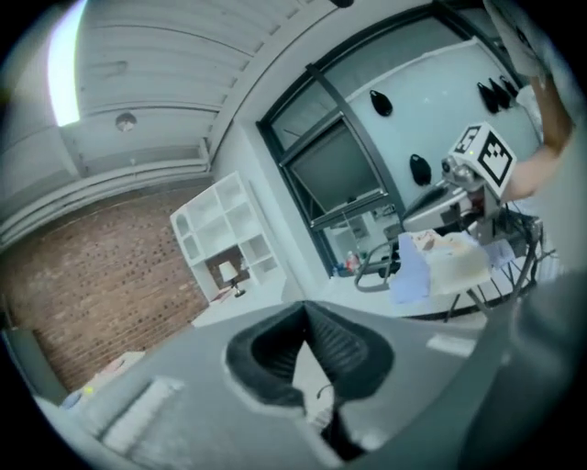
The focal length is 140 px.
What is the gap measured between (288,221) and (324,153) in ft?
2.587

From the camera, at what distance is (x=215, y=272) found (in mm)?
1653

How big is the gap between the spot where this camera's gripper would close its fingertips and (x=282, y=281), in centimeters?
116.0

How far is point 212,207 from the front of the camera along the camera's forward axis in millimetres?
1475

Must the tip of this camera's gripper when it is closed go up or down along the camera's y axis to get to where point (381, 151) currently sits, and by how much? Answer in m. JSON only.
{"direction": "up", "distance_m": 0.723}

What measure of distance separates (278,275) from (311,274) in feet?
1.111

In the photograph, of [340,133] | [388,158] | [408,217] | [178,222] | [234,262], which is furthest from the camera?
[234,262]

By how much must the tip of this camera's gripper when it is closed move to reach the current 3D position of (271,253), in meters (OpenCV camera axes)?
(-0.262, 0.154, 1.144)

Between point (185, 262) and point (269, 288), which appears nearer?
point (269, 288)

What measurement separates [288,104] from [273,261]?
1.851 m

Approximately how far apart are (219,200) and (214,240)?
0.501m

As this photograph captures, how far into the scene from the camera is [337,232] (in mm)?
1582

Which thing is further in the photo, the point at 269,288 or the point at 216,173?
the point at 216,173

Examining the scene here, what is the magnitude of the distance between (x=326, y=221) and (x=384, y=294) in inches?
33.36

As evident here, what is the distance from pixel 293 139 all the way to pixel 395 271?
5.840 ft

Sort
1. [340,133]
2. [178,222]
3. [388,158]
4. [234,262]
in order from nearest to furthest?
[388,158] < [340,133] < [178,222] < [234,262]

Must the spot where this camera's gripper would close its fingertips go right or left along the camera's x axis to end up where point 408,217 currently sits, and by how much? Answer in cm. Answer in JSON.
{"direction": "right", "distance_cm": 16.5}

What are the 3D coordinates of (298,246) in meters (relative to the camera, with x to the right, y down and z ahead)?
(-0.009, 0.148, 1.354)

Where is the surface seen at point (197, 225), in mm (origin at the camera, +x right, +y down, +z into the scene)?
(-1108, -66, 1310)

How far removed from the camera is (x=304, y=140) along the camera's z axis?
121.6 cm

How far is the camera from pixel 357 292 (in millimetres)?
1172

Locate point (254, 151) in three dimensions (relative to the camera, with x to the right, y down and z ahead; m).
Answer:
(-0.475, -0.839, 1.309)

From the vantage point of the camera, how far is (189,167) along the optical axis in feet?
4.853

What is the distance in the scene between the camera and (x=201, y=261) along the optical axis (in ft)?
4.295

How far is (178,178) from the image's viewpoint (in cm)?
154.6

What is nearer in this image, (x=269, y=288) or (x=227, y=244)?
(x=269, y=288)

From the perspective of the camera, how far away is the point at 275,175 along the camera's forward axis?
1431 millimetres
